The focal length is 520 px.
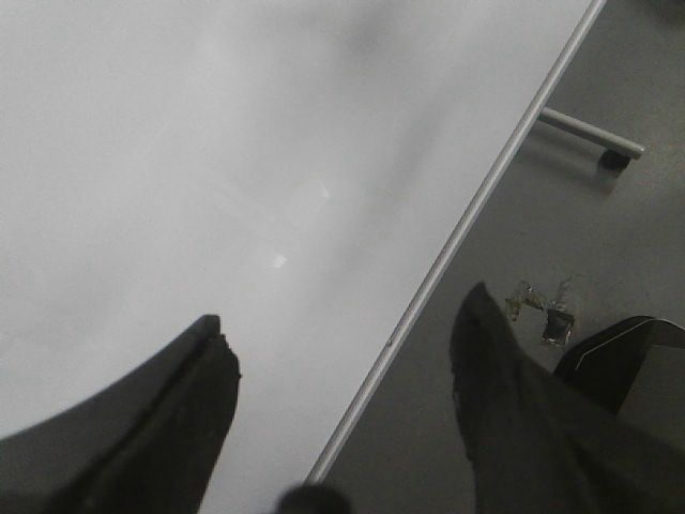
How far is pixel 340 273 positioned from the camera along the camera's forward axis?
40.6 cm

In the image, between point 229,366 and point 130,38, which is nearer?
point 229,366

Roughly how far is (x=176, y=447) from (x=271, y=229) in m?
0.280

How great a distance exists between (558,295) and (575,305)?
0.127ft

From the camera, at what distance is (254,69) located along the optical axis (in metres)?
0.329

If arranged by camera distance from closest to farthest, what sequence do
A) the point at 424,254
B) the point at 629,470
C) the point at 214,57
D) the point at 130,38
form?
the point at 629,470, the point at 130,38, the point at 214,57, the point at 424,254

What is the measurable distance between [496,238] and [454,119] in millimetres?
784

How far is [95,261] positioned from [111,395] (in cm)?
23.5

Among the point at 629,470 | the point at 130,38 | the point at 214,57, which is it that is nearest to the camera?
the point at 629,470

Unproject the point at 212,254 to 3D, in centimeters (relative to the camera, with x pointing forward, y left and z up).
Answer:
(33.7, 8.4, -1.4)

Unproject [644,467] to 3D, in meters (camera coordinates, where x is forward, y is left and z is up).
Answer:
(0.068, -0.039, -0.030)

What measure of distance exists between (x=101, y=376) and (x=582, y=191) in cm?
112.3

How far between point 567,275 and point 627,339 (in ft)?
0.689

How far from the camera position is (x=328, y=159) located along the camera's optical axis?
0.376 meters

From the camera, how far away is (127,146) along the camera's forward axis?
0.293 metres

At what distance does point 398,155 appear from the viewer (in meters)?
0.416

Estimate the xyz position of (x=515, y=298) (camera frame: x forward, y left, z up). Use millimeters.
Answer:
(1130, -369, -139)

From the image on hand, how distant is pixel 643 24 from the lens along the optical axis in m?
1.283

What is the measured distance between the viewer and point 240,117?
1.082 feet

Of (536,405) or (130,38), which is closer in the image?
(536,405)

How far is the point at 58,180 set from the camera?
0.275 meters

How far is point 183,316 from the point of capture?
0.333m

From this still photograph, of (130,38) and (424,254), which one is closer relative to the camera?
(130,38)
